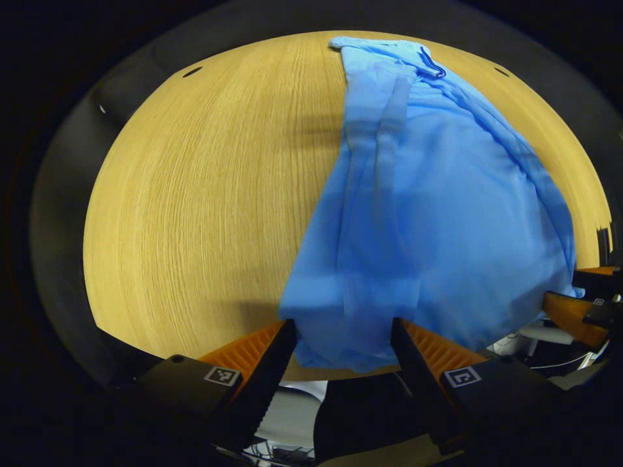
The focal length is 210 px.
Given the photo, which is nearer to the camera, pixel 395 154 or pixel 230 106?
pixel 395 154

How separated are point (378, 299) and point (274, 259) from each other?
0.081 metres

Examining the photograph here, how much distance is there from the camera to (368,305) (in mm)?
128

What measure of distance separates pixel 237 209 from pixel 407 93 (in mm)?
215

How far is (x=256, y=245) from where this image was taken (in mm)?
157

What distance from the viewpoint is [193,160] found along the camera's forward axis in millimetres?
191

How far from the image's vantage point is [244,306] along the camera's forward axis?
147 mm

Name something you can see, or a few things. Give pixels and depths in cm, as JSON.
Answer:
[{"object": "light blue shirt", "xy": [434, 214], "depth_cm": 13.7}, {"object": "wooden table", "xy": [200, 194], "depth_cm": 17.7}]

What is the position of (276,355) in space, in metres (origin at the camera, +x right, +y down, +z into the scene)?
(-0.024, 0.084, 0.106)

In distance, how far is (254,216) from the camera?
0.162 meters

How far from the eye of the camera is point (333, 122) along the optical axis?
0.177 meters

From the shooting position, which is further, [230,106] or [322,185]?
[230,106]

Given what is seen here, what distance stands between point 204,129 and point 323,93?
15.2 centimetres

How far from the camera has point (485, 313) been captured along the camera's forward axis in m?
0.113

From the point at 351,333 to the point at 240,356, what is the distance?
0.076 metres

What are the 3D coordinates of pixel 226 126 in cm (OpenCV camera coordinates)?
(-10.5, -14.0, 19.8)

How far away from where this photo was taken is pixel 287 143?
0.177m

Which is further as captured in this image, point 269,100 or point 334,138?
point 269,100
